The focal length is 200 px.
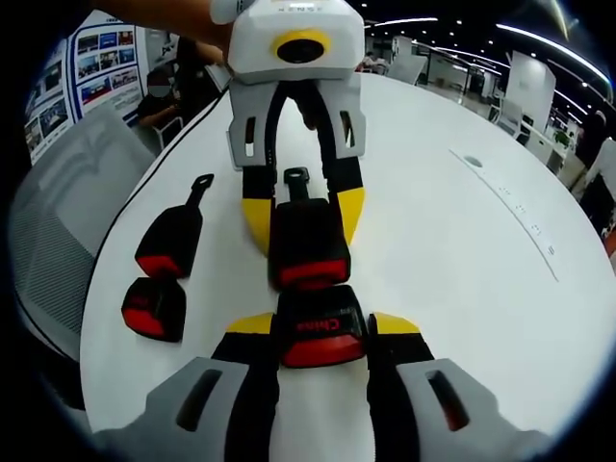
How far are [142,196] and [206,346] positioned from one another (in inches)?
10.24

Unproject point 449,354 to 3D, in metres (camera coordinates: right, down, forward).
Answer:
(0.093, 0.089, 0.097)

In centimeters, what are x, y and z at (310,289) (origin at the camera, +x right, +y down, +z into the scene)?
(-0.2, 3.9, 12.2)

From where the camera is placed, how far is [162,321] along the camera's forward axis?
9.7 centimetres

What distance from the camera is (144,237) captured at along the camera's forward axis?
0.135 meters

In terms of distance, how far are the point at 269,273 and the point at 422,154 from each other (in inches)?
11.53

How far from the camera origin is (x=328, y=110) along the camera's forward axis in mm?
124

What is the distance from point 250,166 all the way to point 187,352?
0.142 meters

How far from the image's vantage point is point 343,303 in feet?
0.366

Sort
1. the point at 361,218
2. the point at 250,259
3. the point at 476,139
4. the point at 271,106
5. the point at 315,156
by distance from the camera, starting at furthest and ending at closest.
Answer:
the point at 476,139, the point at 315,156, the point at 361,218, the point at 250,259, the point at 271,106

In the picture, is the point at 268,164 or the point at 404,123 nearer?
the point at 268,164

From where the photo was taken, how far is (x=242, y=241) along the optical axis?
0.171m

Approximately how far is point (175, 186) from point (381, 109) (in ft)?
1.663

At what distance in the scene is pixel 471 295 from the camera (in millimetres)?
125

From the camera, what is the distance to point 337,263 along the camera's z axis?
0.406ft

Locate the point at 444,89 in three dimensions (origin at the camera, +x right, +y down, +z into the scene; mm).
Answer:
(3391, -3562, 3617)

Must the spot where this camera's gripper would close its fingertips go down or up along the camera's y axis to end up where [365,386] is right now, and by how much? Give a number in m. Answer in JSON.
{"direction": "down", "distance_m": 0.035}

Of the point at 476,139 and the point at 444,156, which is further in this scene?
the point at 476,139

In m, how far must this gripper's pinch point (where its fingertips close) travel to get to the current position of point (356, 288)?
0.034

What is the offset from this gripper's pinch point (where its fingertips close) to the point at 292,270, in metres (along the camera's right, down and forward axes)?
(-0.018, -0.034, -0.003)

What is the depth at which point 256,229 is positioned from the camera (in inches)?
5.76

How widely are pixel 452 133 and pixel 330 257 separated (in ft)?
1.591

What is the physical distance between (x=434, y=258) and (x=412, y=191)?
9.4cm

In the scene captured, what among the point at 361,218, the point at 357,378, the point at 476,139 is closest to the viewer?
the point at 357,378

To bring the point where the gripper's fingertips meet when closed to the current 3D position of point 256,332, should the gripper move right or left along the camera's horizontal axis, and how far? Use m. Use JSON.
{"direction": "left", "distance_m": 0.031}

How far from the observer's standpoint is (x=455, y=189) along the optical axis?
0.731ft

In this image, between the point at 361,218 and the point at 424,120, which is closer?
the point at 361,218
